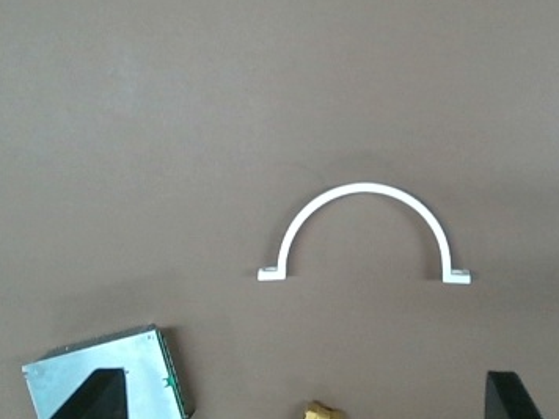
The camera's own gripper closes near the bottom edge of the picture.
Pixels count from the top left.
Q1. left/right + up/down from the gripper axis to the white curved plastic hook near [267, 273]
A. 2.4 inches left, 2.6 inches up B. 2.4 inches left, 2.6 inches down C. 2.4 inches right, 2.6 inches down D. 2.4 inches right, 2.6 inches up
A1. B

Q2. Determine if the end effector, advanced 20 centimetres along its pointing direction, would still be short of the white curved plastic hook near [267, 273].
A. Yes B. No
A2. A

